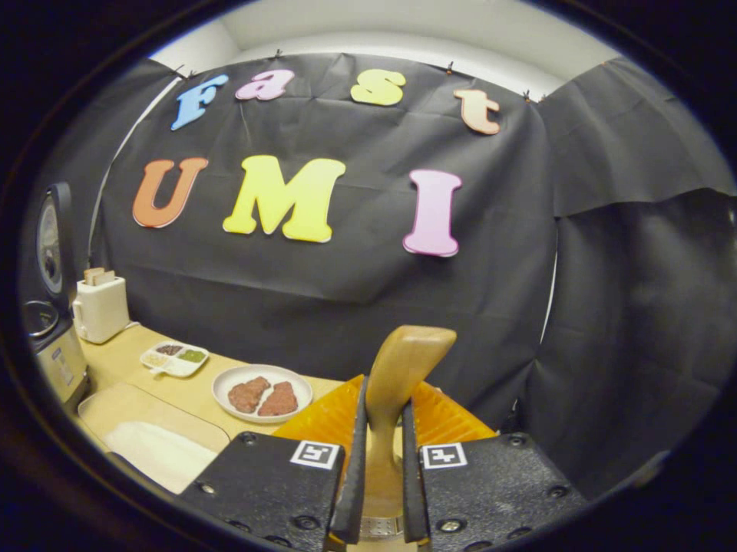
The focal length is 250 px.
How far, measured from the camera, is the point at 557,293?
0.59 m

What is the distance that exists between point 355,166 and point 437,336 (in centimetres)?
69.8

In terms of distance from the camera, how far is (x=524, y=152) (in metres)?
0.63

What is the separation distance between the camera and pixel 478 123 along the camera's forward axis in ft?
2.09

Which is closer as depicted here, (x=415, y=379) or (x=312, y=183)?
(x=415, y=379)

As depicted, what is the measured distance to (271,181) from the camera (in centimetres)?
64.5

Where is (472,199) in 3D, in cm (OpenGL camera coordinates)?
(30.0, 25.6, -64.1)

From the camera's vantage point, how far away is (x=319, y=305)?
0.67 meters

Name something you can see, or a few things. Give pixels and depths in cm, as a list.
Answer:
- wooden spoon (396, 376): 9.6 cm

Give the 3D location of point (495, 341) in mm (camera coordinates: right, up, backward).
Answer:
(380, -224, -645)

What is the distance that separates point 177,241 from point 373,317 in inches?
26.70

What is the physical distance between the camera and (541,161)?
61.5 cm

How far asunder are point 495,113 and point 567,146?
304 mm

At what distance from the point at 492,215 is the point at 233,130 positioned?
2.998 ft

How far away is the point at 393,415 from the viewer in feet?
0.32

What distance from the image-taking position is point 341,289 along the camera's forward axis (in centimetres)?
66.8

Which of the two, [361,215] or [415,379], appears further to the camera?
[361,215]

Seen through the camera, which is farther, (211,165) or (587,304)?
(211,165)
